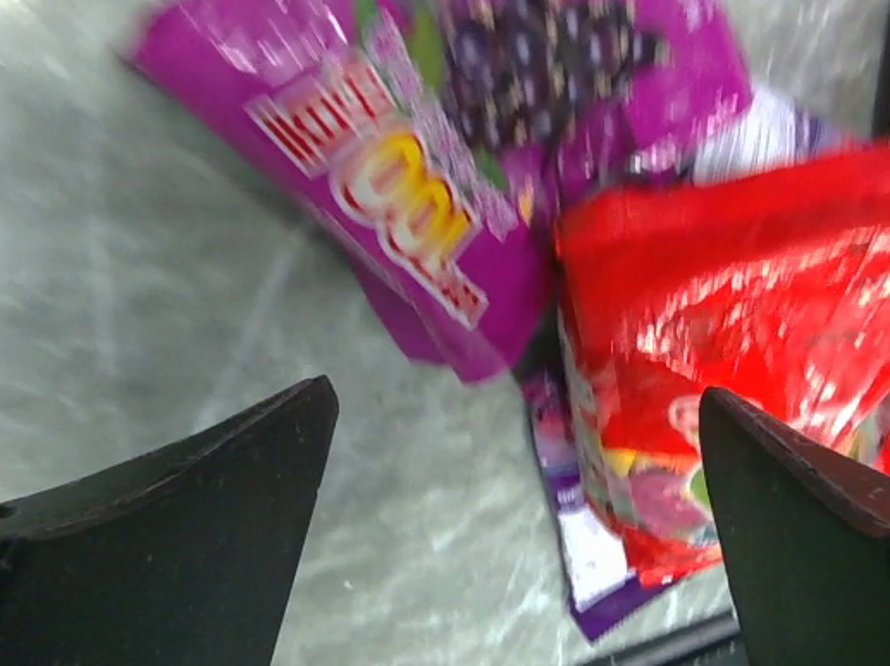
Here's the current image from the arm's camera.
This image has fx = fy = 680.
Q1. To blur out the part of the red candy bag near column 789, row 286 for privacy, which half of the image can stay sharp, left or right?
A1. left

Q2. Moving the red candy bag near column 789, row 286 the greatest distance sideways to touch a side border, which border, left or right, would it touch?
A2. left

